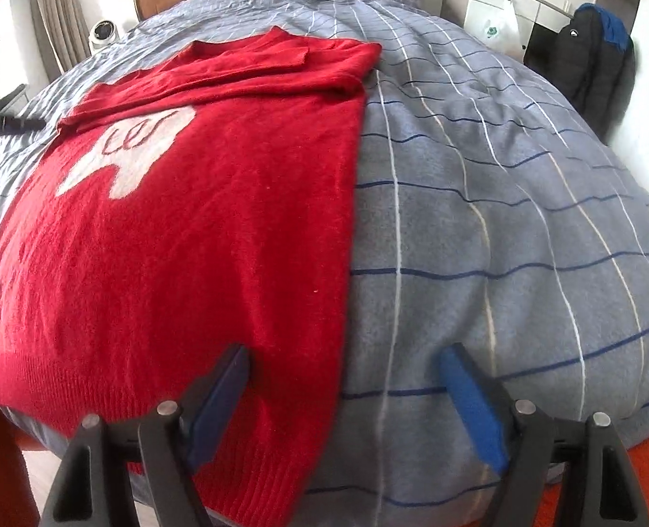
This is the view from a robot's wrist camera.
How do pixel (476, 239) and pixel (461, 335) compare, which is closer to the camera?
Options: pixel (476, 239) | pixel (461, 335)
pixel (461, 335)
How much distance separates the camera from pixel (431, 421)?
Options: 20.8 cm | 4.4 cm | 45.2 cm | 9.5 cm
9.5 cm
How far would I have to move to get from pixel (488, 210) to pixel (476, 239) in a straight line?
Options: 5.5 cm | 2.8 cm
2.8 cm
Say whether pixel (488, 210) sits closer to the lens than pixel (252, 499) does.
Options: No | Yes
No
